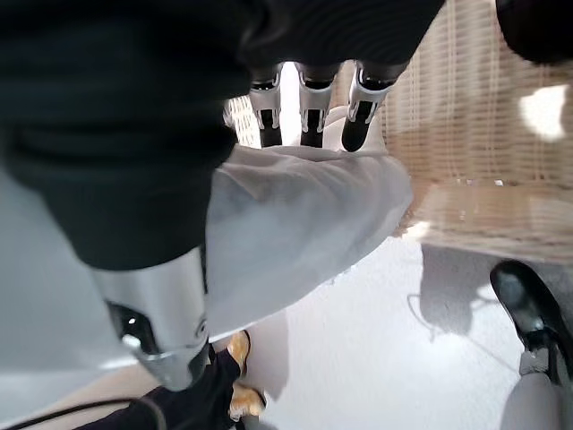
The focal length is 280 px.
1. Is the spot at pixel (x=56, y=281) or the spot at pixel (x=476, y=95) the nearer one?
spot at pixel (x=56, y=281)
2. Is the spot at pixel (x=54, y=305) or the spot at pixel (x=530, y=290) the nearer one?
spot at pixel (x=54, y=305)
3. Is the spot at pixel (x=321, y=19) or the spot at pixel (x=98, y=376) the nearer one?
spot at pixel (x=321, y=19)
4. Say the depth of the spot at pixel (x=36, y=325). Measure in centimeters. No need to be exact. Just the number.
8
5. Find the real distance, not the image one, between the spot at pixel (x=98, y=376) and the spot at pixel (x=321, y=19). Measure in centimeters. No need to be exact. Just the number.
13
